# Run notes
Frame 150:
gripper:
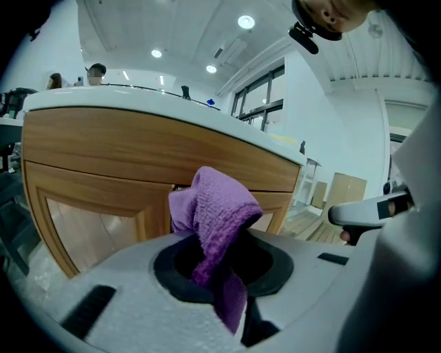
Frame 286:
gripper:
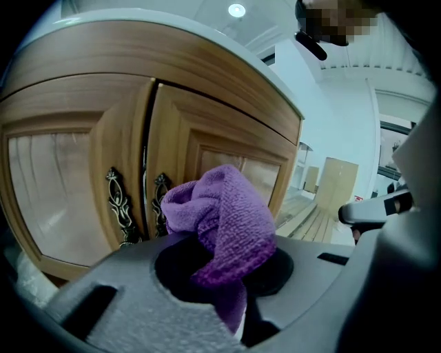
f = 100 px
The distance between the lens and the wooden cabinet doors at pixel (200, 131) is nine centimetres.
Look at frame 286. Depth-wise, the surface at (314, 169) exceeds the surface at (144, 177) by one hundred forty-eight centimetres.
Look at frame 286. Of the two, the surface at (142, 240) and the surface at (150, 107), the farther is the surface at (142, 240).
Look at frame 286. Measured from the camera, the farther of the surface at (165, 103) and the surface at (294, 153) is the surface at (294, 153).
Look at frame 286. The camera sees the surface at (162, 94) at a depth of seven centimetres.
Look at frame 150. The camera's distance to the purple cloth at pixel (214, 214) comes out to eight centimetres.
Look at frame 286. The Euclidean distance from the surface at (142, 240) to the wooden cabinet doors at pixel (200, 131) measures thirteen centimetres.
